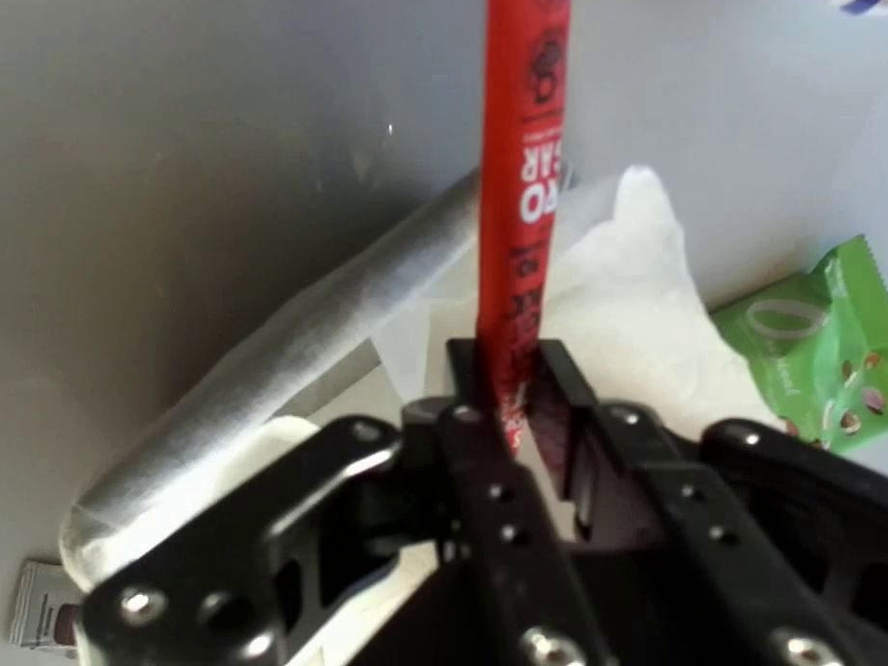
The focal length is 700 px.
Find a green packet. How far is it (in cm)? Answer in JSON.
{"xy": [831, 344], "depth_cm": 30.2}
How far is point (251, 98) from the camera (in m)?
0.26
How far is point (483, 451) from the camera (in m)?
0.12
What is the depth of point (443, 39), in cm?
27.1
